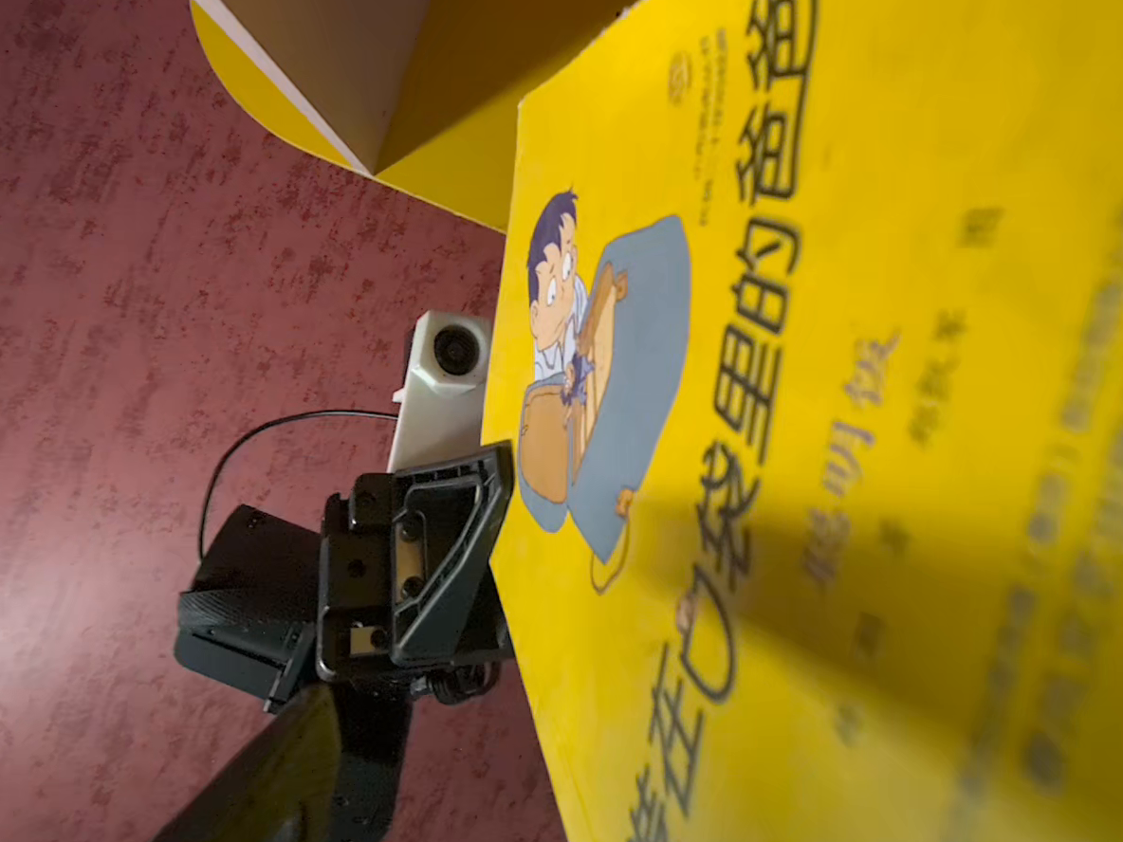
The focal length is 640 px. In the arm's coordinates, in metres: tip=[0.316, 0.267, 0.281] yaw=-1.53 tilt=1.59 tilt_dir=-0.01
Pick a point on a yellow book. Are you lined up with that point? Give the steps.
Yellow book: at (1006, 342)
Going straight down, the gripper lands at: (659, 747)
Gap right in the picture ≈ 0.073 m
Gap up in the picture ≈ -0.017 m, ignoring height (the point only appears above the landing spot because of the viewpoint)
Picture right, in the arm's axes = (cos(yaw), sin(yaw)) = (cos(-1.53), sin(-1.53)) = (0.041, -0.999)
Picture up, in the arm's axes = (-sin(yaw), cos(yaw)) = (0.999, 0.041)
Move = gap right * picture right + gap up * picture up = 0.073 * (0.041, -0.999) + (-0.017) * (0.999, 0.041) = (-0.014, -0.074) m
Goal = tip + move = (0.316, 0.267) + (-0.014, -0.074) = (0.302, 0.193) m
Length of the move = sqrt((-0.014)^2 + (-0.074)^2) = 0.075 m
Lined up (within 0.02 m)? 0.075 >= 0.02, so no
